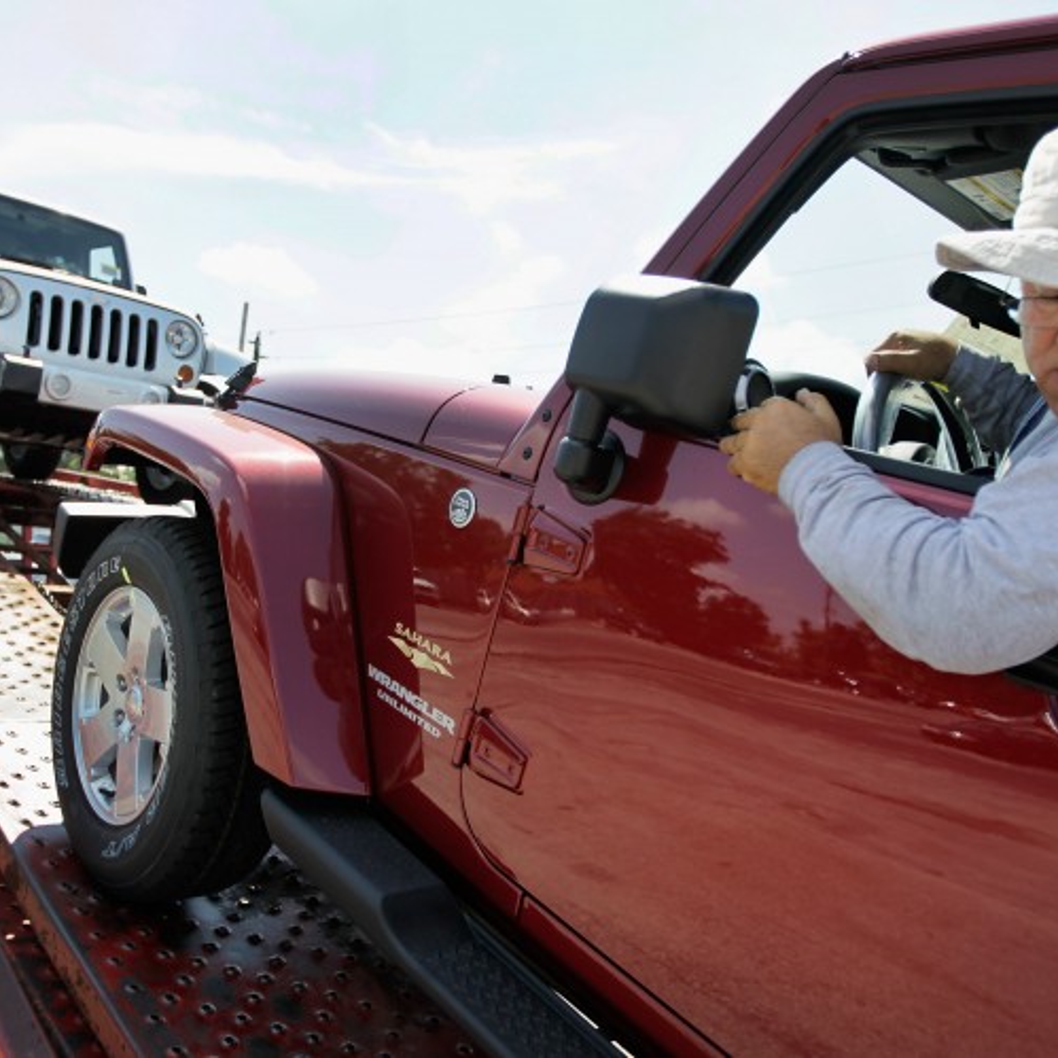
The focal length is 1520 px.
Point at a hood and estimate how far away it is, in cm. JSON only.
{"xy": [406, 408], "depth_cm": 316.7}
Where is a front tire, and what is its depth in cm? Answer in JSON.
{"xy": [153, 721], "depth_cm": 327.3}
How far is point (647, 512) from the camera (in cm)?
255.5
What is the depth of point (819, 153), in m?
2.581
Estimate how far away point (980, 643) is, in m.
2.080
